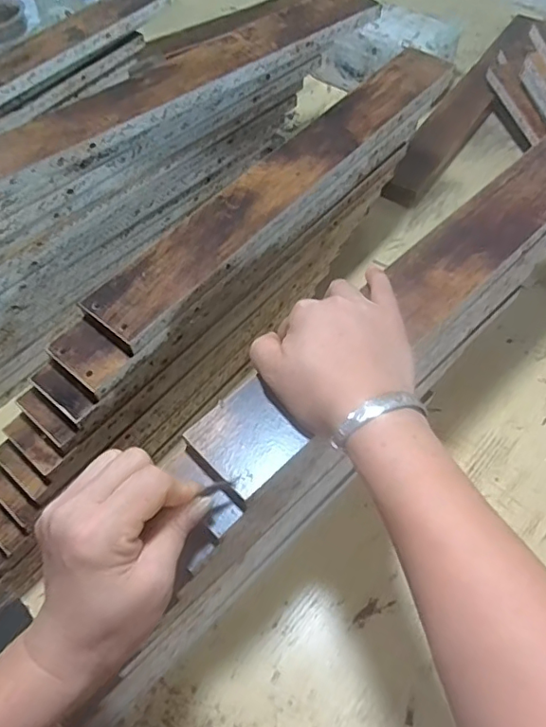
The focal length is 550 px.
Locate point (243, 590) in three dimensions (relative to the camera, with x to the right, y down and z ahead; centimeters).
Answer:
(-2.6, 19.8, 47.7)

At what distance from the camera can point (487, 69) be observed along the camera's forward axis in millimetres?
792

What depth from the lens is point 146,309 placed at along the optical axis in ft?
1.381

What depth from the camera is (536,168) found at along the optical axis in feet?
1.531

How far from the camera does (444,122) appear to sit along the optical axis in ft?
2.510

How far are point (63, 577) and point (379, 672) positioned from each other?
1.000 ft

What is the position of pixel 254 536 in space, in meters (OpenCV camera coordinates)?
(-0.013, 0.123, 0.386)

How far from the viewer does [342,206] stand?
555mm

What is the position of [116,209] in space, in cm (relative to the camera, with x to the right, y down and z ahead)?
(-16.0, -15.7, 55.6)

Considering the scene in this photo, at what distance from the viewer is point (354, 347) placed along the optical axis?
33.0 cm

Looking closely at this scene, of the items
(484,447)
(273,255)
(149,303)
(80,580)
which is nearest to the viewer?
(80,580)

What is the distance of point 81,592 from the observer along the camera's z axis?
266mm

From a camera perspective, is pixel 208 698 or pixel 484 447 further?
pixel 484 447

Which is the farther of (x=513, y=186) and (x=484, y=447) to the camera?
(x=484, y=447)

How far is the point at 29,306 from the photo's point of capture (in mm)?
551

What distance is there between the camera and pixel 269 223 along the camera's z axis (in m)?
0.468

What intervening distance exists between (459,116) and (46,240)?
1.919ft

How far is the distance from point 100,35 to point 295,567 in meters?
0.633

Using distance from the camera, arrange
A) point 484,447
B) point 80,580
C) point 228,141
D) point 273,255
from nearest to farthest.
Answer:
1. point 80,580
2. point 273,255
3. point 484,447
4. point 228,141

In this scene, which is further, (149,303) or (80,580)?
(149,303)

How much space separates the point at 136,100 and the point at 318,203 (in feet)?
0.636

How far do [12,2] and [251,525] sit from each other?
1.134 meters
